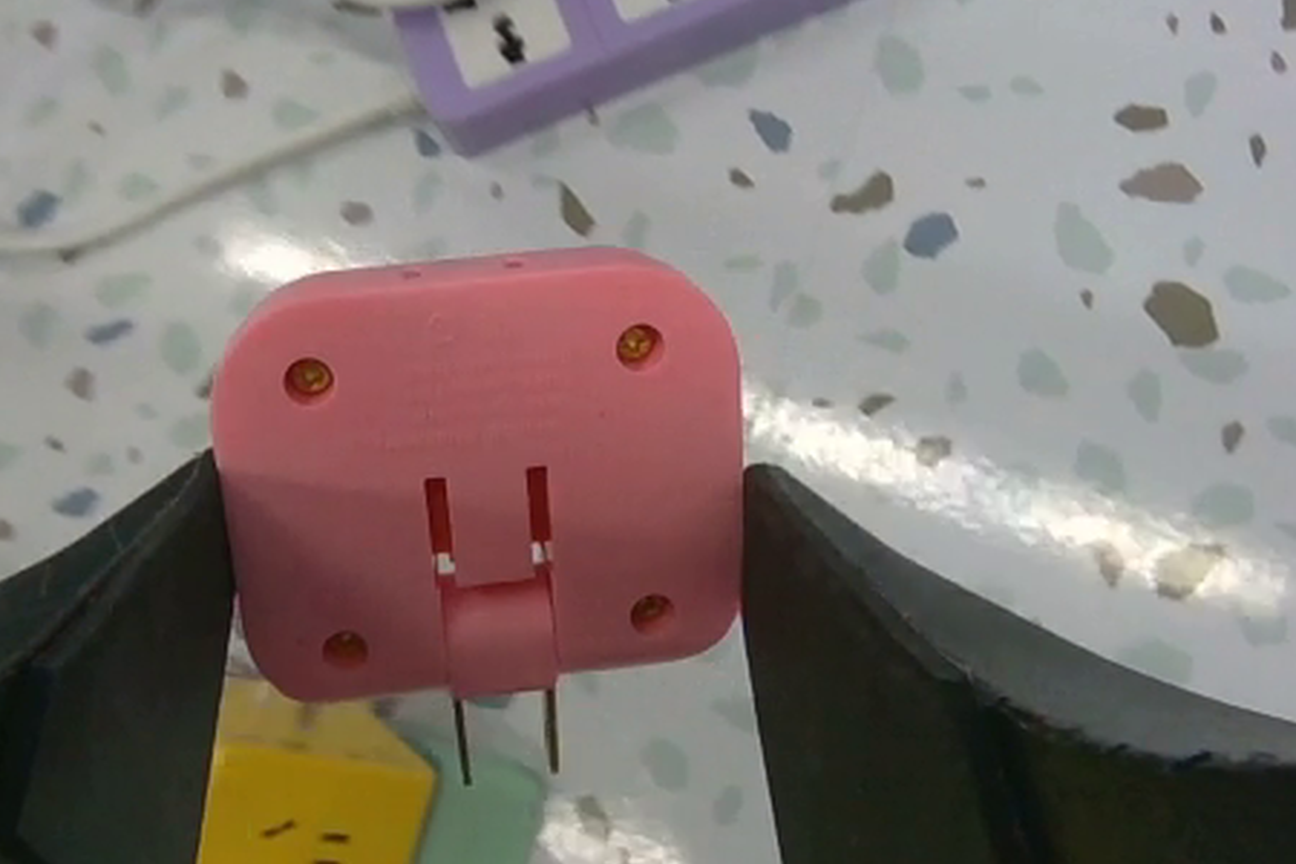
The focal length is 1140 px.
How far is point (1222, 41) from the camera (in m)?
0.32
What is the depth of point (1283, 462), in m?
0.30
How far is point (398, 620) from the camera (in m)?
0.14
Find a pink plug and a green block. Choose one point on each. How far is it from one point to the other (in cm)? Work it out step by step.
Pink plug: pixel (482, 453), depth ~ 13.2 cm
Green block: pixel (482, 830), depth ~ 30.3 cm
Offset across the image ~ 11.6 cm
Depth offset = 30.3 - 13.2 = 17.1 cm
Straight-line distance = sqrt(offset across the image**2 + depth offset**2) = sqrt(11.6**2 + 17.1**2) = 20.7 cm
